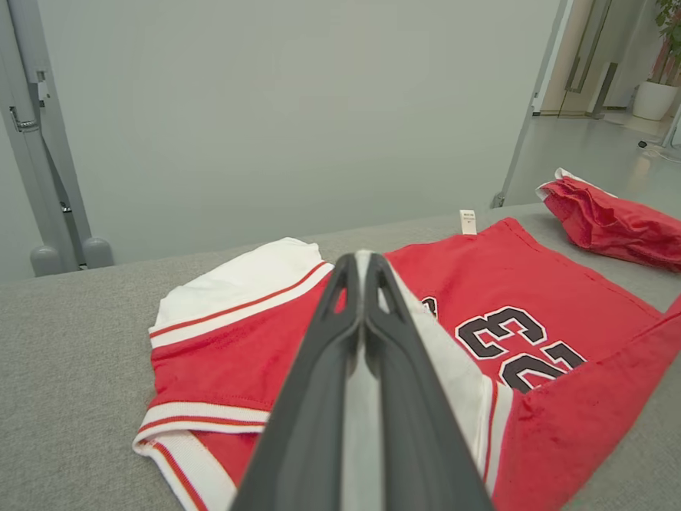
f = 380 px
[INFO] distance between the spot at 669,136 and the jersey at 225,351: 370.9 cm
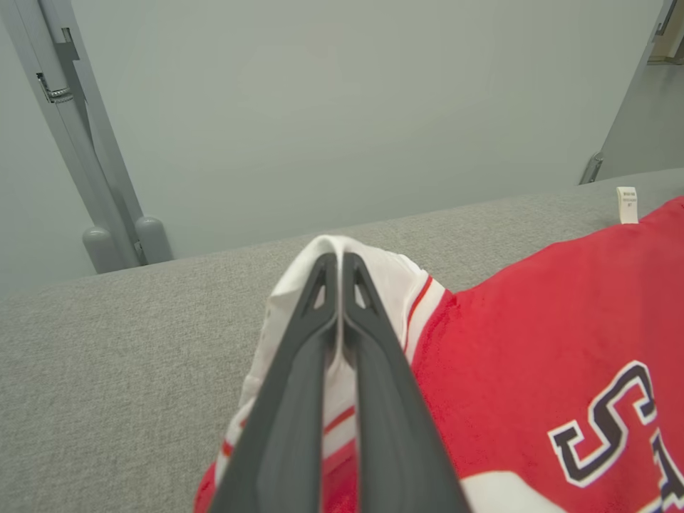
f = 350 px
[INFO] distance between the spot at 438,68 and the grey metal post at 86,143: 50.3 cm
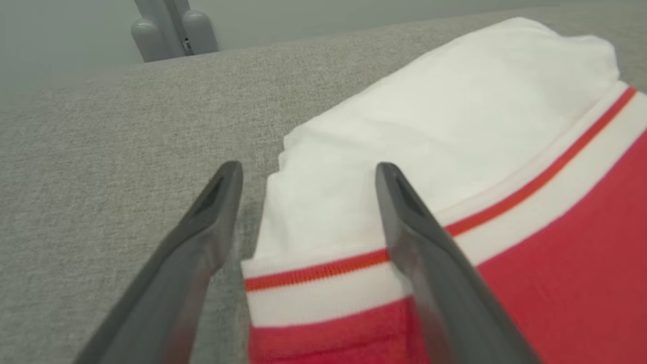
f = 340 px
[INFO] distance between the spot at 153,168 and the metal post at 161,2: 36.7 cm
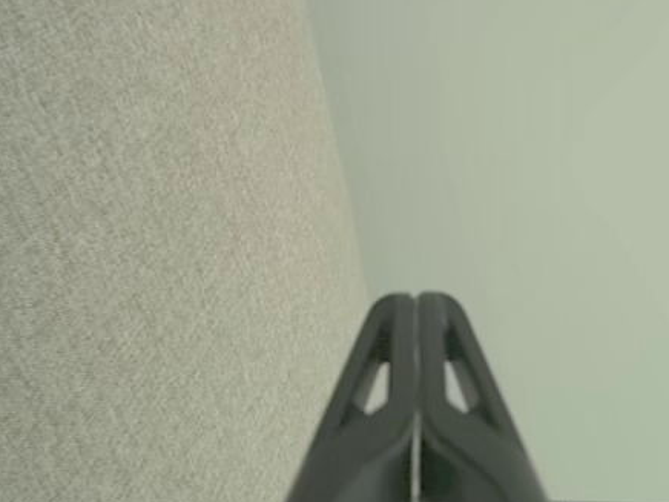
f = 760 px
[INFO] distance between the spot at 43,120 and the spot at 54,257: 3.3 cm
